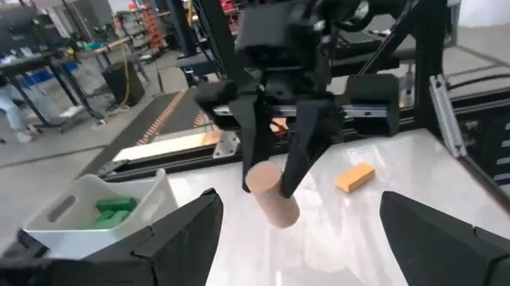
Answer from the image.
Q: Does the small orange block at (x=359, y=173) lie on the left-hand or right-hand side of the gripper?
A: Right
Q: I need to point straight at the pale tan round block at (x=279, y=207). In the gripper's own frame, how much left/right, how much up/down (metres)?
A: Left 0.01 m, down 0.06 m
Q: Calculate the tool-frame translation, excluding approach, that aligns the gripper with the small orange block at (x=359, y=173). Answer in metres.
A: Right 0.12 m, down 0.13 m
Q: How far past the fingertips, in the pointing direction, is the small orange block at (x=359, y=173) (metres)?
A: 0.32 m
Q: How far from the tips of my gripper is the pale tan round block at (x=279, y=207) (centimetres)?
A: 12 cm
